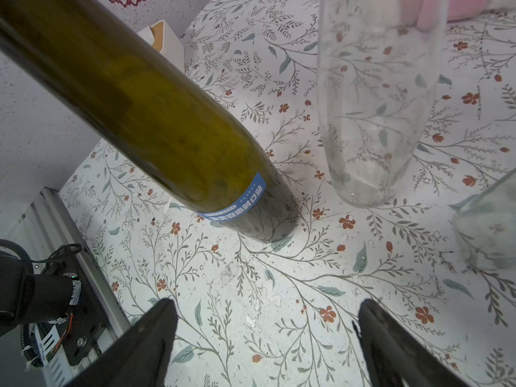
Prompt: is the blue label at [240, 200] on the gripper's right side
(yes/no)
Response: No.

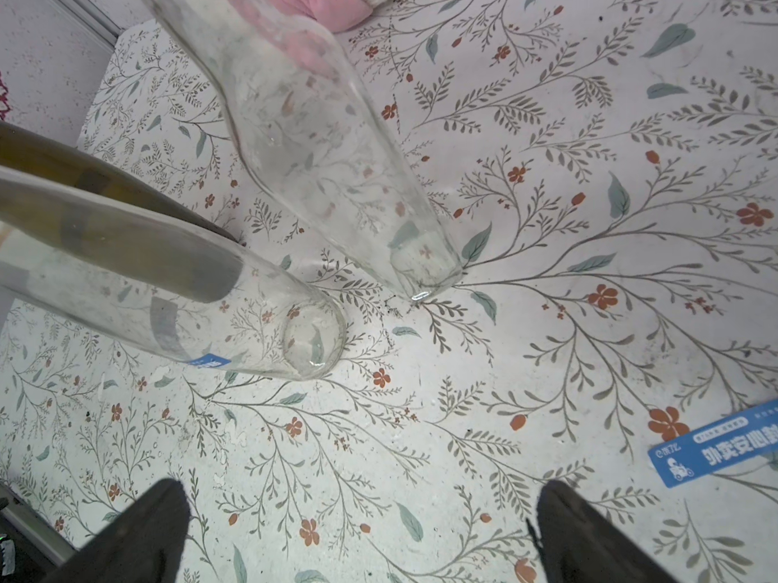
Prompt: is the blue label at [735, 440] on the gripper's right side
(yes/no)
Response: Yes.

